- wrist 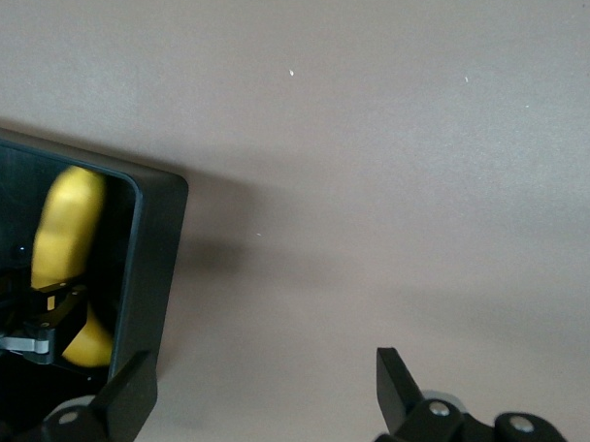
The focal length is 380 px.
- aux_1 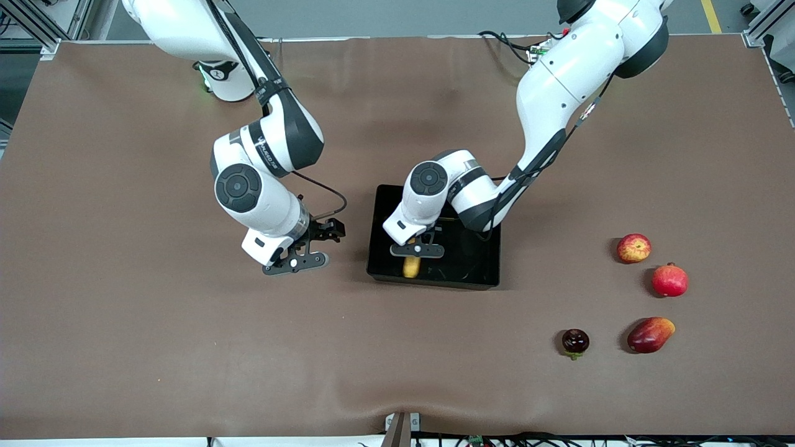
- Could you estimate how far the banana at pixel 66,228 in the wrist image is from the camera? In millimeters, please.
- ~297 millimetres
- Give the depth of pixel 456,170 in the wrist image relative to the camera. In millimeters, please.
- ~297 millimetres
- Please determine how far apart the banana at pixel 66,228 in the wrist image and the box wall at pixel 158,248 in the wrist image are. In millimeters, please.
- ~80 millimetres
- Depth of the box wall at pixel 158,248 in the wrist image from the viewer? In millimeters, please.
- ~288 millimetres
